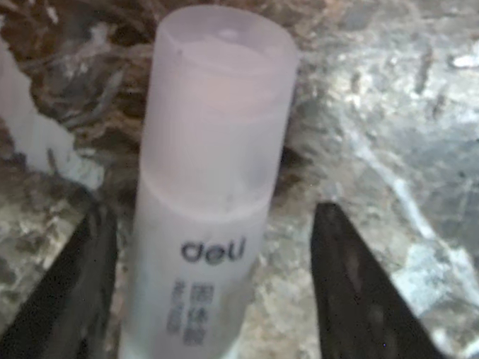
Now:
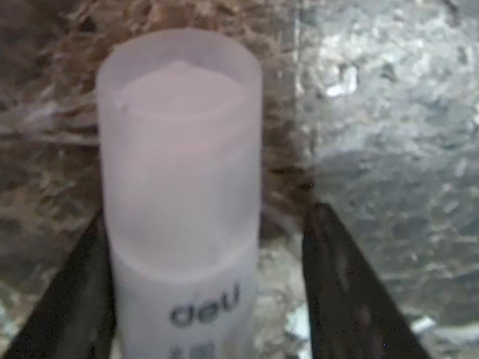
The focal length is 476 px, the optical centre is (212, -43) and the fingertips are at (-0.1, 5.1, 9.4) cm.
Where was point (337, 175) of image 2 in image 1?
[452, 144]
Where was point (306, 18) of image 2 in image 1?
out of view
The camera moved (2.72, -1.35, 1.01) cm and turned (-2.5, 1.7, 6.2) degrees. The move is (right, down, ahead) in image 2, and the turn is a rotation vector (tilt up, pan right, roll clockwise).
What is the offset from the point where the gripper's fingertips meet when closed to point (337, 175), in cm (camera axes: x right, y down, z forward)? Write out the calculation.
In image 1: (452, 144)
Lens distortion: small
Without the rotation = (452, 144) rotated by (2.5, -1.7, -6.2) degrees = (448, 93)
Parallax in x = 448 - 337 = 111 px
Pixels from centre = 448 - 212 = 236 px
Depth = (focal length × move right - pixels from centre × move ahead) / parallax = (476 × 2.72 - 236 × 1.01) / 111 = (1294.72 - 238.36) / 111 = 1056.36 / 111 = 9.5 cm
Right of the camera ≈ 2.5 cm
Down from the camera ≈ 4.1 cm
Offset = (right, down, depth) - fingertips = (2.5, 4.1, 9.5) - (-0.1, 5.1, 9.4) = (2.6, -1.0, 0.1) cm
Is that point where the fingertips would close? maybe
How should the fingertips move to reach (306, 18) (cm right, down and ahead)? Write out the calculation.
In image 1: out of view, so can't triangulate
Estimated depth ≈ 8.6 cm
Right of the camera = (x - centre x) × depth / focal length = (306 - 212) × 8.6 / 476 = 1.7 cm
Down from the camera = (y - centre y) × depth / focal length = (18 - (-43)) × 8.6 / 476 = 1.1 cm
Offset = (right, down, depth) - fingertips = (1.7, 1.1, 8.6) - (-0.1, 5.1, 9.4) = (1.8, -4.0, -0.8) cm
Is that point where the fingertips would close? no
